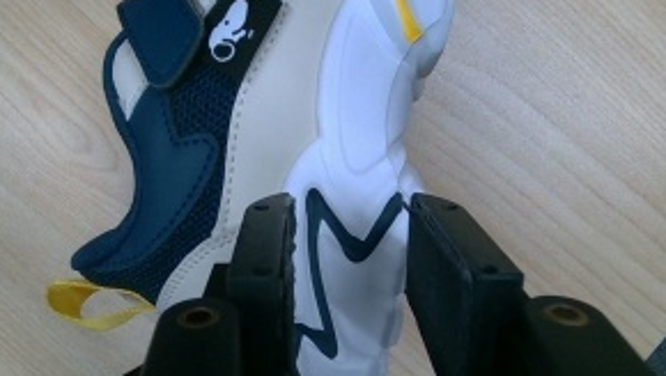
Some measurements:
Q: Has the point at (x=115, y=83) got more than 9.7 centimetres of space between it and the camera? Return a boolean.
A: true
Q: From the viewpoint of this shot, is the point at (x=605, y=163) under 40 centimetres away? Return a boolean.
A: true
Q: Need depth of the point at (x=242, y=3) from the camera. Use cm.
A: ~12.7 centimetres
Q: More than 38 centimetres between the camera and the point at (x=419, y=136)? Return a boolean.
A: false
Q: Please tell me the depth of the point at (x=65, y=12) as seen from the camera. Use cm.
A: ~20.0 centimetres
Q: what depth is the point at (x=531, y=81) at
Use cm.
A: ~20.9 centimetres
Q: Does the gap between the lens and the point at (x=589, y=251) exceed 40 centimetres? Return a boolean.
A: false
